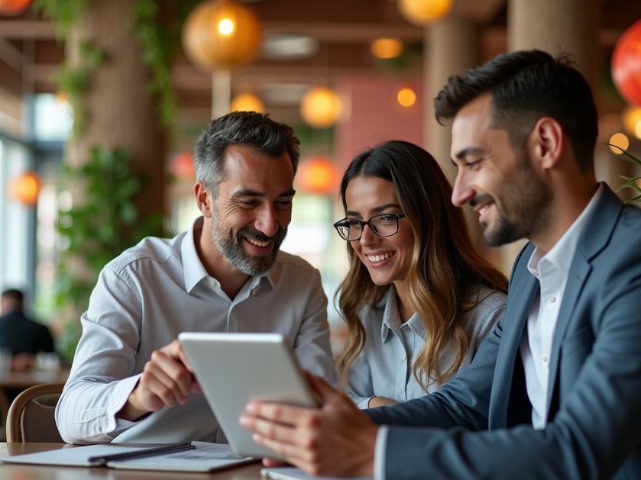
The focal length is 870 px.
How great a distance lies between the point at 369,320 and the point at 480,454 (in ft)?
3.93

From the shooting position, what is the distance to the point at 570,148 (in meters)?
1.54

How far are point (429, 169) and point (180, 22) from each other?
12.1 feet

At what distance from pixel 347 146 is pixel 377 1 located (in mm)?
2985

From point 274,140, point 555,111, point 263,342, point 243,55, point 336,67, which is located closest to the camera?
point 263,342

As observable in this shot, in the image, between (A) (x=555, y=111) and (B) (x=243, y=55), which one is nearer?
(A) (x=555, y=111)

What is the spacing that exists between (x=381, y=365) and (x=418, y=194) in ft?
1.59

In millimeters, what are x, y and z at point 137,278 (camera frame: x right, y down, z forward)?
(-458, 98, 2169)

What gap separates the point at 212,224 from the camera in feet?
7.47

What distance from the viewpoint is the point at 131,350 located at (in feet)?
6.86

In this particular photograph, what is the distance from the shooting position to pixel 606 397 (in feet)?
4.17

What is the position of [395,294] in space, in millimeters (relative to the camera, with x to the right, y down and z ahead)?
(207, 152, 2391)

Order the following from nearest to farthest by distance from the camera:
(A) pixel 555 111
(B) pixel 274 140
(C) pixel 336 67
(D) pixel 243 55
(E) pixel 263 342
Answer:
1. (E) pixel 263 342
2. (A) pixel 555 111
3. (B) pixel 274 140
4. (D) pixel 243 55
5. (C) pixel 336 67

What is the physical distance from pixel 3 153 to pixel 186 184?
186 inches

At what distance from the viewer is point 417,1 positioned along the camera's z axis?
5312 mm

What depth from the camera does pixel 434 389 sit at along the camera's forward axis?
2.18 meters

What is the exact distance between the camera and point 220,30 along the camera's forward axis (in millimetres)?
4845

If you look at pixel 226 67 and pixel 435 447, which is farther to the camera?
pixel 226 67

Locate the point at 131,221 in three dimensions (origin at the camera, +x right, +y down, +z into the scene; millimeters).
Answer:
(-1138, -110, 5224)

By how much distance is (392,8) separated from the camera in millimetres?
8517

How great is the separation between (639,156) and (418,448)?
1340 centimetres

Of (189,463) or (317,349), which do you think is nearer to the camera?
(189,463)

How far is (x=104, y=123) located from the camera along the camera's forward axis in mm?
5272
